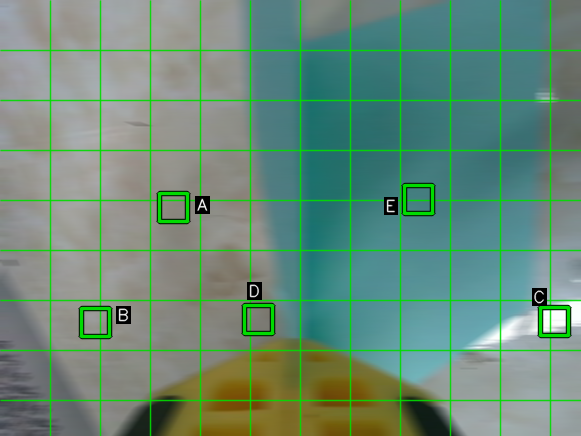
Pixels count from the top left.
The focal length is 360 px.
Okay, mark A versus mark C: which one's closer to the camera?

Looks like mark C.

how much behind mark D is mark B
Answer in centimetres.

16.3 cm.

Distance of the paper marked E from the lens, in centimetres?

Roughly 12.5 cm from the viewpoint.

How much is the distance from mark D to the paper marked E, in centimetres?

About 11.9 cm apart.

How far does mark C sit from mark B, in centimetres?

They're about 39.0 cm apart.

